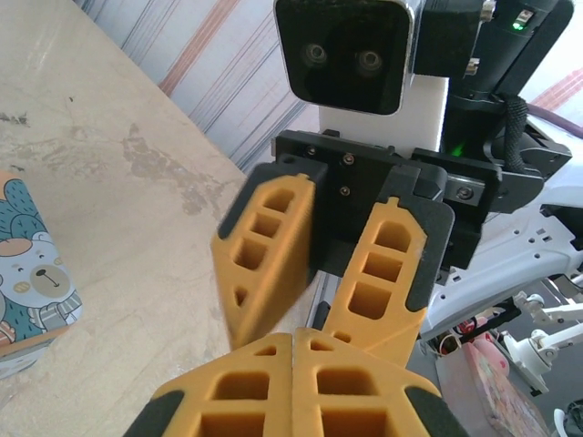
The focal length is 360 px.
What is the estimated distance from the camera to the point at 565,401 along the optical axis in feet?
3.250

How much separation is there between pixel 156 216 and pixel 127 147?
4.77 inches

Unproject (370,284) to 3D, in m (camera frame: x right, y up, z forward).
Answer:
(0.024, -0.020, 0.104)

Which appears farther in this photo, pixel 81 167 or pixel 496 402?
pixel 496 402

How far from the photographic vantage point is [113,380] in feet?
0.951

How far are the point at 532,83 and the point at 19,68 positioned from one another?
78.1 centimetres

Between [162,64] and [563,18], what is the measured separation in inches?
27.75

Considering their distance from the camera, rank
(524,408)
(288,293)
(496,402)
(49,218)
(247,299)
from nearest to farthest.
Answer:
(247,299)
(288,293)
(49,218)
(496,402)
(524,408)

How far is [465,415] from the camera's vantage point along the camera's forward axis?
60.7cm

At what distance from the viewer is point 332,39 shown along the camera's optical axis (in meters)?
0.111

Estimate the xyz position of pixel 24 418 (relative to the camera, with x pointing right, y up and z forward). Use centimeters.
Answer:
(-17.7, -13.6, 23.6)

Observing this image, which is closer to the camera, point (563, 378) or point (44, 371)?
point (44, 371)

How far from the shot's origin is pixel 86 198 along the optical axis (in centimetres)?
38.8

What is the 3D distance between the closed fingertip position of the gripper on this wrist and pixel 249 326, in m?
0.017

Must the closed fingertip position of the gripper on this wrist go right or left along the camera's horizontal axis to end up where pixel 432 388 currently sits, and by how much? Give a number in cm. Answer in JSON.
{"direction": "right", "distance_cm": 2.4}

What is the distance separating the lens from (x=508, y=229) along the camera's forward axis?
1.356 ft

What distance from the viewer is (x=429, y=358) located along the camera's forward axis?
0.776m

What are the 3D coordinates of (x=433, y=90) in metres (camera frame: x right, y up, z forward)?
(0.052, 0.045, 0.126)

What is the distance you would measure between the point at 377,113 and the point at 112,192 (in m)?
0.379

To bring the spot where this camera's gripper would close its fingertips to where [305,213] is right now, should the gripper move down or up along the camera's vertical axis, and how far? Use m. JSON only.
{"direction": "up", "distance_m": 0.035}

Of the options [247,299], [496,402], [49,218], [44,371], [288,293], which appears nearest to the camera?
[247,299]

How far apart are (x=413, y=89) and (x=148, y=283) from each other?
33.5 cm

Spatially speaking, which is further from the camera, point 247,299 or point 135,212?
point 135,212

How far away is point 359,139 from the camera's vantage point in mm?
157

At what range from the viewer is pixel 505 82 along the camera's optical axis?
18.7 cm

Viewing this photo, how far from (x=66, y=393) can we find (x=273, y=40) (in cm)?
62.2

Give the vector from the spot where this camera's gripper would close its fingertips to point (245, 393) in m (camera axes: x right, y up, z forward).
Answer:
(-0.009, -0.002, -0.021)
